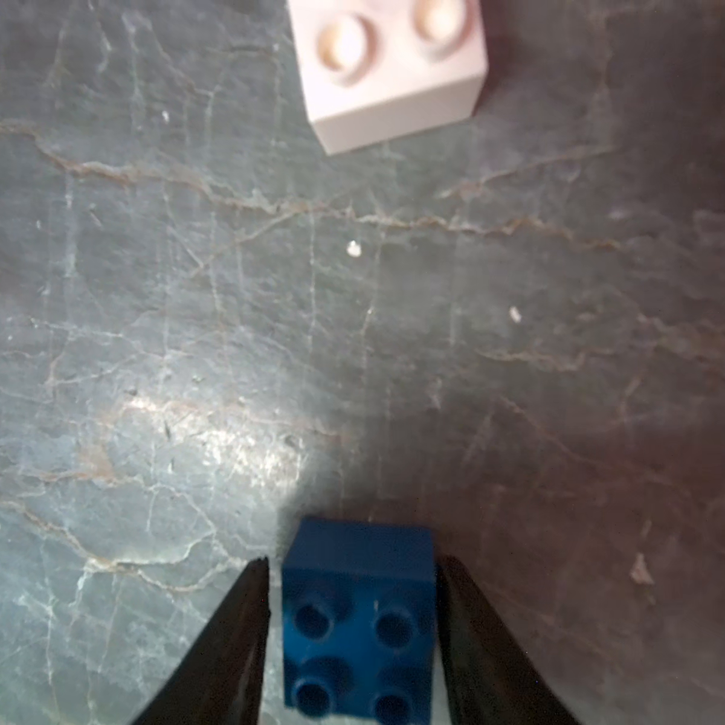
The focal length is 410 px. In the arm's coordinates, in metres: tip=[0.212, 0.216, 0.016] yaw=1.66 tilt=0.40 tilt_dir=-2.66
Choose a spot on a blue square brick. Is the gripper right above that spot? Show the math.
Blue square brick: at (358, 622)
Spot straight below the gripper: (349, 587)
Offset right in the image ≈ 0.003 m
Offset up in the image ≈ 0.001 m
Image right, in the arm's axes = (cos(yaw), sin(yaw)) = (cos(1.66), sin(1.66)) = (-0.089, 0.996)
Image up, in the arm's axes = (-sin(yaw), cos(yaw)) = (-0.996, -0.089)
Move = offset right × image right + offset up × image up = 0.003 × (-0.089, 0.996) + 0.001 × (-0.996, -0.089) = (-0.001, 0.003) m
Goal = tip + move = (0.212, 0.216) + (-0.001, 0.003) = (0.211, 0.219) m
Length of the move = √((-0.001)² + 0.003²) = 0.003 m
Lined up (within 0.02 m)? 0.003 < 0.02, so yes
